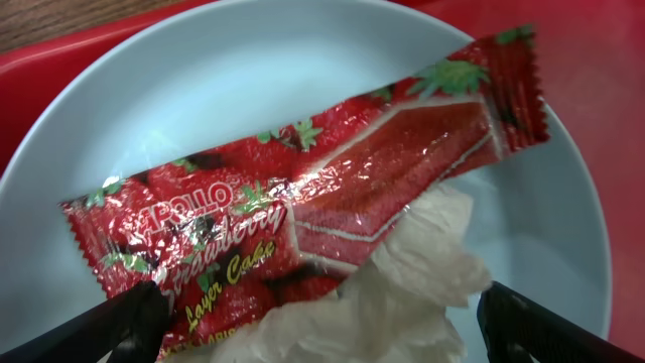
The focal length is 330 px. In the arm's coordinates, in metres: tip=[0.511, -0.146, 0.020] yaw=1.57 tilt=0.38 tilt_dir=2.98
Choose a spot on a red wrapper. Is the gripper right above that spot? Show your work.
Red wrapper: at (247, 223)
Where the gripper would land: (319, 298)
Error right in the image ≈ -0.020 m
Error up in the image ≈ 0.022 m
Image right, in the arm's axes = (cos(yaw), sin(yaw)) = (cos(1.57), sin(1.57)) = (0.001, 1.000)
Image up, in the arm's axes = (-sin(yaw), cos(yaw)) = (-1.000, 0.001)
Move = error right × image right + error up × image up = -0.020 × (0.001, 1.000) + 0.022 × (-1.000, 0.001) = (-0.022, -0.020) m
New position = tip + move = (0.511, -0.146) + (-0.022, -0.020) = (0.489, -0.166) m
Length of the move = √((-0.022)² + (-0.020)²) = 0.030 m
Lined up (within 0.02 m)? 0.030 ≥ 0.02, so no
